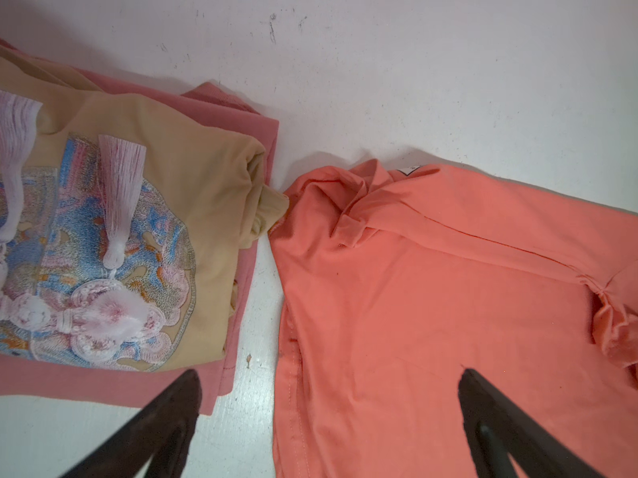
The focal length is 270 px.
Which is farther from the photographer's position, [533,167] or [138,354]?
[533,167]

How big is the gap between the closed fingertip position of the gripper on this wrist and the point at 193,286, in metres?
0.121

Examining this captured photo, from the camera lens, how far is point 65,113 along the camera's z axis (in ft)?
0.488

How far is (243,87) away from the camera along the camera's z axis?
223 mm

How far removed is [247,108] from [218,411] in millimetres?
228

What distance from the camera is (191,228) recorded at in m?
0.176

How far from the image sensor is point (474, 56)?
25.9cm

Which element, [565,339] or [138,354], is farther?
[565,339]

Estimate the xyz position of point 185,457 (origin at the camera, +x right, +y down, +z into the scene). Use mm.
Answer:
(-43, 66, 90)

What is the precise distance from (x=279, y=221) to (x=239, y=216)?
0.044 meters

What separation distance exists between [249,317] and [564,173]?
0.351 meters

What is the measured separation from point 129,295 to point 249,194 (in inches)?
3.66

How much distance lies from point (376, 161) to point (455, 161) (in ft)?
0.300

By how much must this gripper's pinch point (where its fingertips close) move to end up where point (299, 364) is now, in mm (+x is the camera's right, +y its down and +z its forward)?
(-19, 47, 130)

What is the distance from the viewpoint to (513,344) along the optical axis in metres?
0.265

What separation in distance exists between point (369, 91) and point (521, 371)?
0.984ft

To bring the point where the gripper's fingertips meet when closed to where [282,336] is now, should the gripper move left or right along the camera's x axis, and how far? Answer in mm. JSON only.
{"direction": "left", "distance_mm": 32}

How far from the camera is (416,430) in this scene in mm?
248

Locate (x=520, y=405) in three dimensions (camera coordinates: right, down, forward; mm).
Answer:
(206, 158, 267)

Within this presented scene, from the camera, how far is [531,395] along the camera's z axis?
26.9 cm

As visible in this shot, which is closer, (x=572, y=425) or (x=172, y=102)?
(x=172, y=102)

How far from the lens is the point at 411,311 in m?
0.248

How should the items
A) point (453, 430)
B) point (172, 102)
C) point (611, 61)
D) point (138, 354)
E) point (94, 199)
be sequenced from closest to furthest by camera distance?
1. point (94, 199)
2. point (138, 354)
3. point (172, 102)
4. point (453, 430)
5. point (611, 61)

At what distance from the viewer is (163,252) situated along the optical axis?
180 millimetres

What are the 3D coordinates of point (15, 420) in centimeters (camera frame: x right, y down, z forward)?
(-21.1, 11.8, 19.7)

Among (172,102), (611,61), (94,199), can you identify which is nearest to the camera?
(94,199)

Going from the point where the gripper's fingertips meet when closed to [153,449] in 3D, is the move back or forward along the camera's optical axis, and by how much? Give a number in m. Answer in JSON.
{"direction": "back", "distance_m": 0.020}
